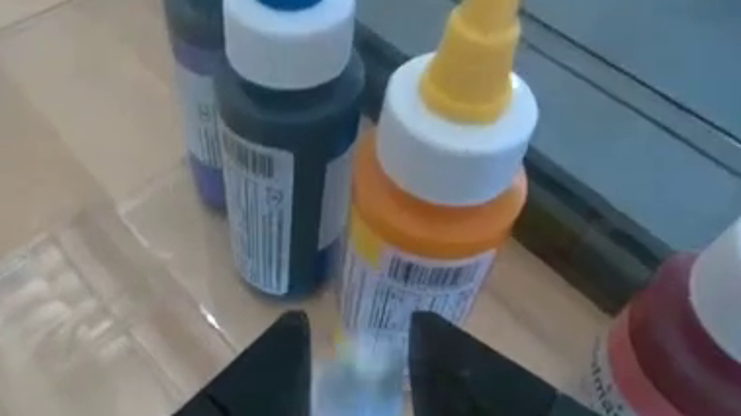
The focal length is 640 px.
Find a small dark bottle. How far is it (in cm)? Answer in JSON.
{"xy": [290, 84], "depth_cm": 13.6}
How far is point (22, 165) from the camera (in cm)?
23.1
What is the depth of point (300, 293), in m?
0.199
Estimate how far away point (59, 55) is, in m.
0.266
